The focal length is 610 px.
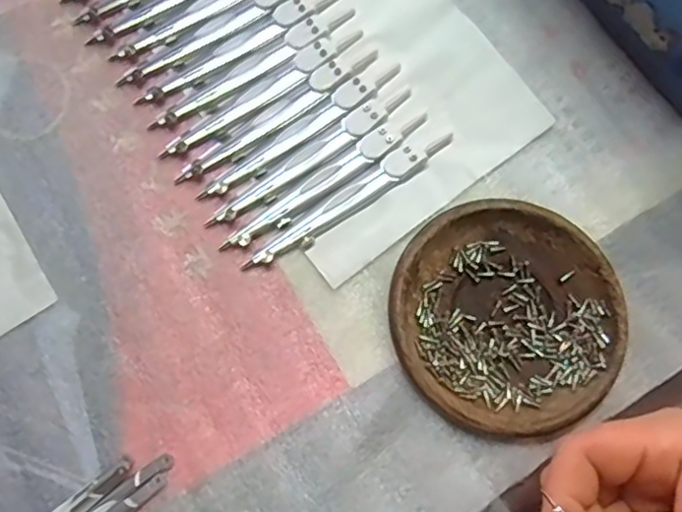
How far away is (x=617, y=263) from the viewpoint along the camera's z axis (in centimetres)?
32.5

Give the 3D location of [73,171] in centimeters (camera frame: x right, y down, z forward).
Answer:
(-14.9, -4.7, 33.9)

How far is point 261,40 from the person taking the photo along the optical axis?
13.70 inches

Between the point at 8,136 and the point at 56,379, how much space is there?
0.454 ft

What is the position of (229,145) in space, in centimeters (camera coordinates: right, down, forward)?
(-6.1, -6.1, 33.7)

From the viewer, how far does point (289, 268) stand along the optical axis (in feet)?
1.066

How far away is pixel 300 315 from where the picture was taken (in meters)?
0.320

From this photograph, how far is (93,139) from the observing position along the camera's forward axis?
342 mm

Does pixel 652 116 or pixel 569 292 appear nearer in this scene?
pixel 569 292

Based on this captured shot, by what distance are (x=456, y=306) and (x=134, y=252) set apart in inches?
6.80

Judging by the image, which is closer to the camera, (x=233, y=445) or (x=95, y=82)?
(x=233, y=445)

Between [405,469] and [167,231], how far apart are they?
174 mm

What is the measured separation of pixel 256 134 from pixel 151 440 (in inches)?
6.69

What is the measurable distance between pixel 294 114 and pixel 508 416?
0.632 ft

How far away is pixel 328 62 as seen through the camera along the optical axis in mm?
339

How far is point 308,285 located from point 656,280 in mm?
181

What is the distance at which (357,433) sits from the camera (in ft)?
0.976

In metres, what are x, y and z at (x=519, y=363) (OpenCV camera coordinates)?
(0.089, 0.054, 0.308)

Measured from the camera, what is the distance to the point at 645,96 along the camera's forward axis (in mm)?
346

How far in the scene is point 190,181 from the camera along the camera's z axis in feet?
1.099
